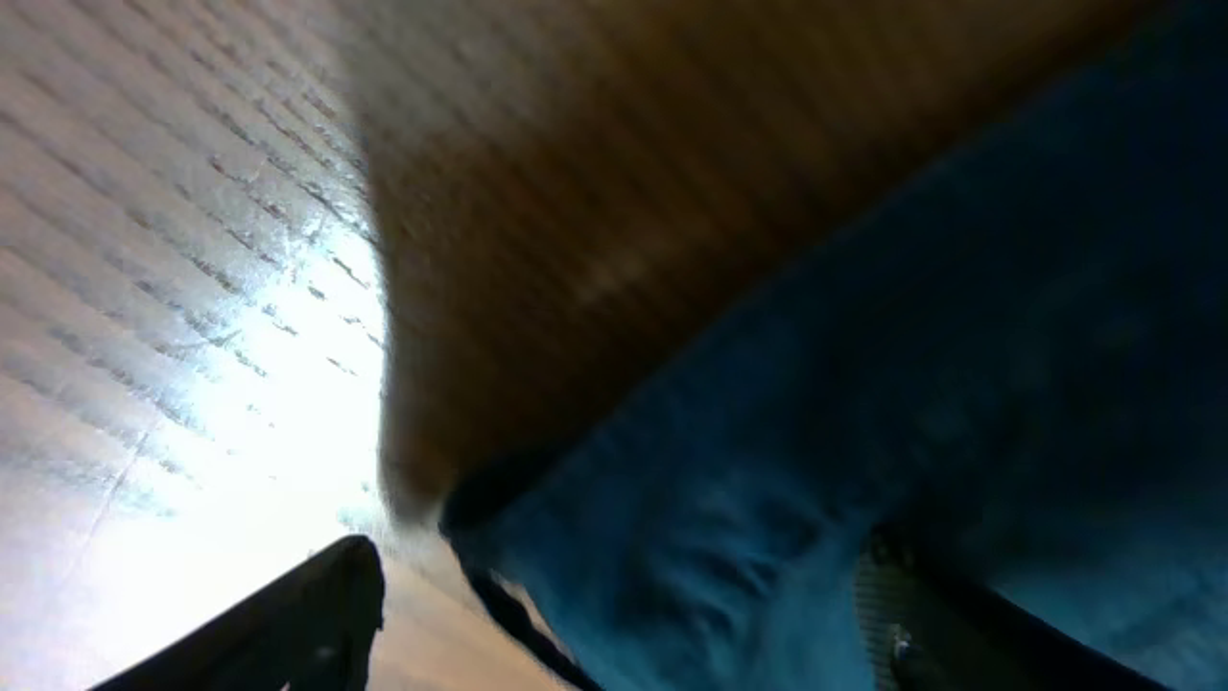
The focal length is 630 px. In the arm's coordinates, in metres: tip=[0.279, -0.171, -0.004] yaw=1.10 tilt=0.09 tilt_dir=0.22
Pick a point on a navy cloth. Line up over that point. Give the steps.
Navy cloth: pixel (956, 386)
Going straight down, the gripper lands at: (613, 561)
Gap right in the picture ≈ 0.048 m
Gap up in the picture ≈ 0.029 m
Picture right, in the arm's axes = (cos(yaw), sin(yaw)) = (cos(1.10), sin(1.10)) = (0.454, 0.891)
Picture up, in the arm's axes = (-sin(yaw), cos(yaw)) = (-0.891, 0.454)
Move = gap right × picture right + gap up × picture up = 0.048 × (0.454, 0.891) + 0.029 × (-0.891, 0.454) = (-0.004, 0.056) m
Goal = tip + move = (0.279, -0.171) + (-0.004, 0.056) = (0.275, -0.115) m
Length of the move = √((-0.004)² + 0.056²) = 0.056 m
Lined up before moving (within 0.02 m)? 0.056 ≥ 0.02, so no
